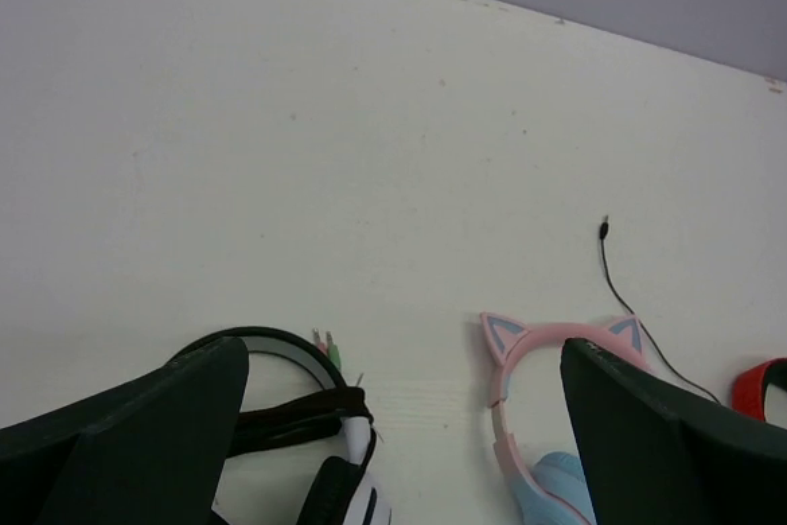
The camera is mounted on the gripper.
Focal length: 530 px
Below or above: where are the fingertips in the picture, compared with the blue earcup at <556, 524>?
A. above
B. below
A.

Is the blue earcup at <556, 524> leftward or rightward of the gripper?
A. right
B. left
A.

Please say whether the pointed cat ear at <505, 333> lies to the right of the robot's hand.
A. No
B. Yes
B.

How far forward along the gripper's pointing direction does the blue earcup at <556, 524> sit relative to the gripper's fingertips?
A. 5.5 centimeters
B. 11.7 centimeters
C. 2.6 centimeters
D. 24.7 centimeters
C.

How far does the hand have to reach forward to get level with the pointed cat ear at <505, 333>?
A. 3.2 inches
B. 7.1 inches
B.

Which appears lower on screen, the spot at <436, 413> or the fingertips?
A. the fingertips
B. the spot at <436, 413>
B.

